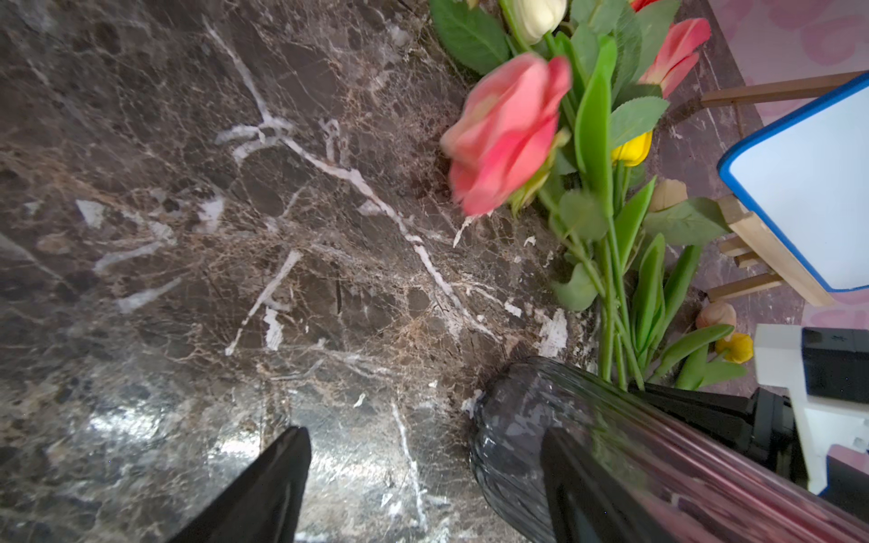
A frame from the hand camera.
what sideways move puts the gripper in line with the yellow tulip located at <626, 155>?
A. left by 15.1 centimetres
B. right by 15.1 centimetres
B
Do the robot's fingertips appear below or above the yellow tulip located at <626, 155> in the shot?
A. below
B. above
A
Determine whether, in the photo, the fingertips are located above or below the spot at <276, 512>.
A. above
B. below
A
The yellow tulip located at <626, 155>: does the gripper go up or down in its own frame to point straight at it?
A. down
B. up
B
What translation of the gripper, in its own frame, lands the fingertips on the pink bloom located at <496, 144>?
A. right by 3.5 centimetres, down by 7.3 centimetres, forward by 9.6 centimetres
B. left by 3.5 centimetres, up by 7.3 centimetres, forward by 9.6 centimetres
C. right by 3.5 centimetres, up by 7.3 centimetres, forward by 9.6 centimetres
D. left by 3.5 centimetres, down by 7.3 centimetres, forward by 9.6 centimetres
C
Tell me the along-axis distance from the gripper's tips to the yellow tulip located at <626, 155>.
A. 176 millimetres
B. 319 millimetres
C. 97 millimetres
A
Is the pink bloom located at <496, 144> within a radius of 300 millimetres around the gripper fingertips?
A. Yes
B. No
A
